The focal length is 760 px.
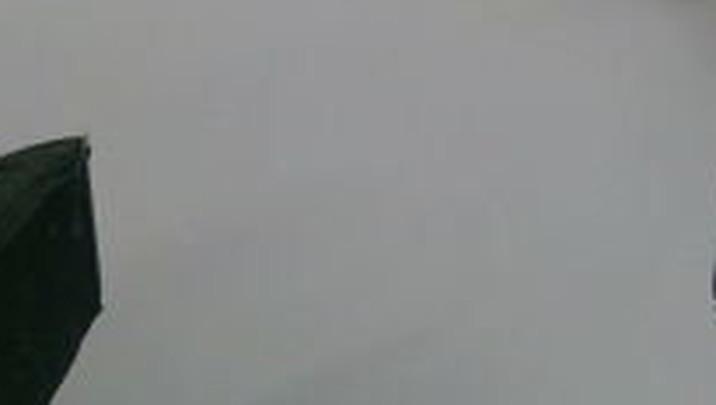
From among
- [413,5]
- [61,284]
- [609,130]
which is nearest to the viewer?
[61,284]

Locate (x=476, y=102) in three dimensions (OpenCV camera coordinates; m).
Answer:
(0.048, -0.041, 0.307)

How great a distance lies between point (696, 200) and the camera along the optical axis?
0.910 ft

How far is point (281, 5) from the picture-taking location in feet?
1.132

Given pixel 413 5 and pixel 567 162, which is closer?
pixel 567 162

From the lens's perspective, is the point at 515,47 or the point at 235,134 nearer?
the point at 235,134

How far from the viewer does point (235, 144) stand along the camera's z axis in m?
0.280

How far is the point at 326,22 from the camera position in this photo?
13.33 inches

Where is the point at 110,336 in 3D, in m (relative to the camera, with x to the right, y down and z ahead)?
(-0.072, 0.039, 0.222)

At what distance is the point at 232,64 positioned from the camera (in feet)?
1.026

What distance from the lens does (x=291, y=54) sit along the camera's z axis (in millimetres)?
321

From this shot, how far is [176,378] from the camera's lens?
21.5 centimetres

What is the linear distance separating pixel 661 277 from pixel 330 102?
0.136 metres

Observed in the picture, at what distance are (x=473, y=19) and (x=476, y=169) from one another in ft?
0.326

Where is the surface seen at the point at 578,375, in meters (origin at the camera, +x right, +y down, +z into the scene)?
(0.063, 0.049, 0.225)

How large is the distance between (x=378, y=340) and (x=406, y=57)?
0.142m

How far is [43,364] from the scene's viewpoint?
83 mm

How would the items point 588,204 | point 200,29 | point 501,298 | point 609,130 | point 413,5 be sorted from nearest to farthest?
point 501,298 → point 588,204 → point 609,130 → point 200,29 → point 413,5

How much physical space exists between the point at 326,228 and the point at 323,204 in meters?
0.012

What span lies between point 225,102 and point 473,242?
112 mm

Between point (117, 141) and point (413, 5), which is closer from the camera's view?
point (117, 141)

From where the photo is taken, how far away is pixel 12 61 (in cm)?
30.5

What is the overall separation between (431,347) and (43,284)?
0.523 ft
